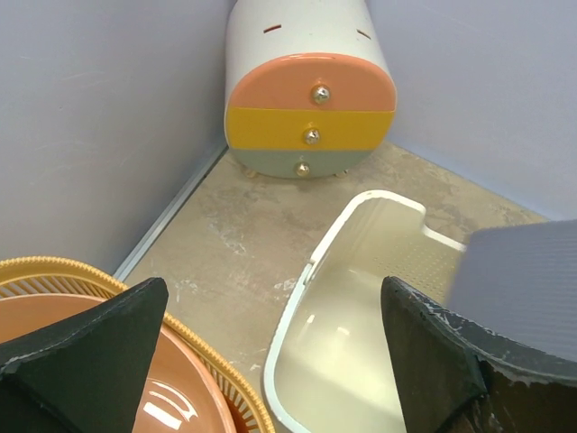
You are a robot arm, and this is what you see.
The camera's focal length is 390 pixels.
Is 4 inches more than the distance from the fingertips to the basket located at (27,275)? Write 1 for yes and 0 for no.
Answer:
0
